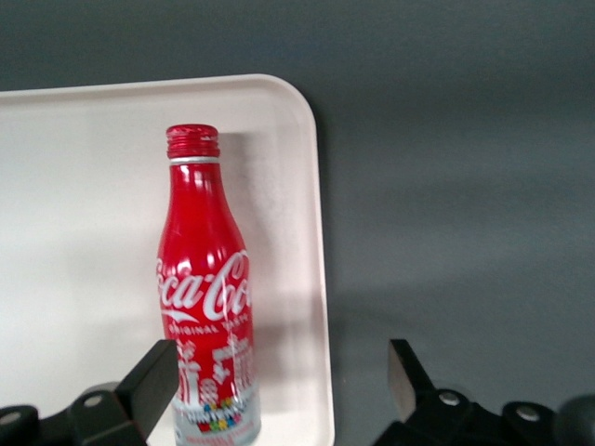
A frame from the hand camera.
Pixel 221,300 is 6 cm above the table.
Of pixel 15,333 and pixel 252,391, pixel 252,391 is higher.
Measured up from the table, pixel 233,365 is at 5 cm.
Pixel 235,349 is 5 cm above the table.
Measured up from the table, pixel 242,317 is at 5 cm.
